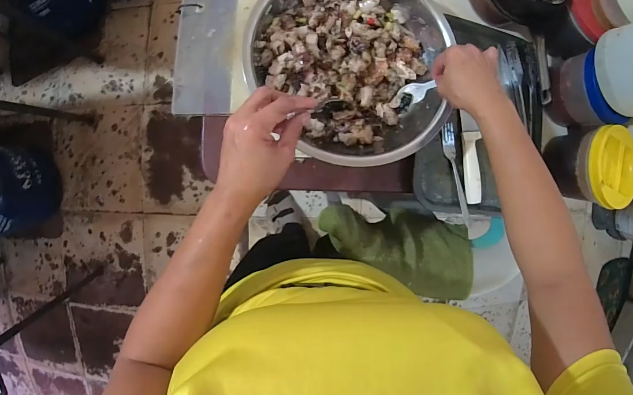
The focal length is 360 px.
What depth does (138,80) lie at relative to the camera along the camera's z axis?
1.153 m

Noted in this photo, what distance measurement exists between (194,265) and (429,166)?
1.352ft

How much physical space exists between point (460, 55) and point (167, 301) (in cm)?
40.3

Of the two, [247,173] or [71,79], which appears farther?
[71,79]

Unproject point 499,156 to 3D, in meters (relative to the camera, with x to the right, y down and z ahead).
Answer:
(0.191, -0.041, 0.335)

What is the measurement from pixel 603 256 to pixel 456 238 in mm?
1645

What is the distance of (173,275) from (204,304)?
0.135ft

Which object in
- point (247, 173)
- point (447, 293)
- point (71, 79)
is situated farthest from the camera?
point (71, 79)

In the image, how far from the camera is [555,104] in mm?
541

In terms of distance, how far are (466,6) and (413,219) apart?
16.56 inches

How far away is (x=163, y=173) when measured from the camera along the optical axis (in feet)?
4.020

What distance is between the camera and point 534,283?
301 mm

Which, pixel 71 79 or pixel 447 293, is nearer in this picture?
pixel 447 293

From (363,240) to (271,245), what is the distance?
703 mm

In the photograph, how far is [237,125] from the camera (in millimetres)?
313

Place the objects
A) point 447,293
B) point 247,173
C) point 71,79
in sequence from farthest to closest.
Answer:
1. point 71,79
2. point 447,293
3. point 247,173

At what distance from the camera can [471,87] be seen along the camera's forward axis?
1.132 ft

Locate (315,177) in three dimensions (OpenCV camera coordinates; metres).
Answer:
(-0.002, -0.031, 0.547)

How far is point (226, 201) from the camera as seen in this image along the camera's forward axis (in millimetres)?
322

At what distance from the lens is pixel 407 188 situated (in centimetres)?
57.1

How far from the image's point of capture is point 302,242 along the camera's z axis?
3.989 ft

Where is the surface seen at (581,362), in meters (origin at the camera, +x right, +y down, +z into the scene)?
(0.203, 0.127, 0.193)
